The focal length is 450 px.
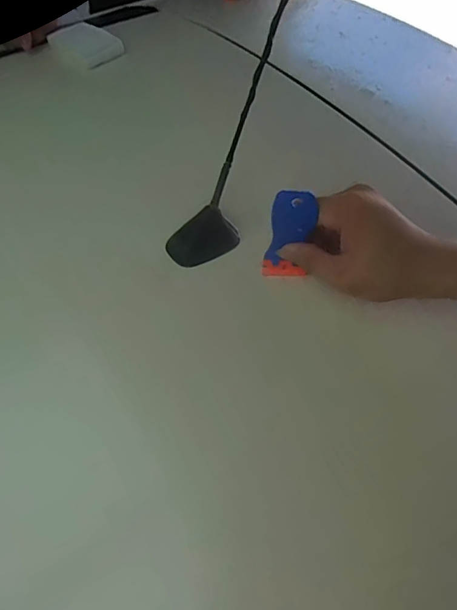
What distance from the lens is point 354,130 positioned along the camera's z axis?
51.1 cm

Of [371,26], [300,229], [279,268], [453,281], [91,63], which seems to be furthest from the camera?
[371,26]

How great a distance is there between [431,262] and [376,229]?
4.6 cm

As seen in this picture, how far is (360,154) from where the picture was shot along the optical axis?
49.9 centimetres

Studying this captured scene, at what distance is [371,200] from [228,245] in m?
0.141

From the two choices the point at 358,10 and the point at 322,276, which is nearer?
the point at 322,276

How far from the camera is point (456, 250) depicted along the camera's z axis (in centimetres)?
32.5

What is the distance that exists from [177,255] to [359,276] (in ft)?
0.547

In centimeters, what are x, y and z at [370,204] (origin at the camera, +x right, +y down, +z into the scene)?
(10.7, -7.6, 33.6)

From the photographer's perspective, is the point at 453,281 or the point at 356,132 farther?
the point at 356,132

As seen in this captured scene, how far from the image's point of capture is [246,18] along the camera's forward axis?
0.731m

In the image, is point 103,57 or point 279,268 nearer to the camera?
point 279,268

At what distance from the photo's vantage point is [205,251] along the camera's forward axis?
419mm

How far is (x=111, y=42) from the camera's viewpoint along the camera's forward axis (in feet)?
1.946

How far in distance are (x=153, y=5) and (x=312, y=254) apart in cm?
59.0

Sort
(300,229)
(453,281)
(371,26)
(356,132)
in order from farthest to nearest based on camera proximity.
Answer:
1. (371,26)
2. (356,132)
3. (300,229)
4. (453,281)

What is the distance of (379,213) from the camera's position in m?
0.336

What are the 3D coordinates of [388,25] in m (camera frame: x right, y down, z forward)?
(0.238, -0.417, 0.666)

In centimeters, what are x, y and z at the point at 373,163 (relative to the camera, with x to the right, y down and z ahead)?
(16.0, -15.6, 49.2)

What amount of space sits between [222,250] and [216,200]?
0.048 metres

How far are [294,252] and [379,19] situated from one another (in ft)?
1.700

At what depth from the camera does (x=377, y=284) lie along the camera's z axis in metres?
0.346

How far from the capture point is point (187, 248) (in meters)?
0.413
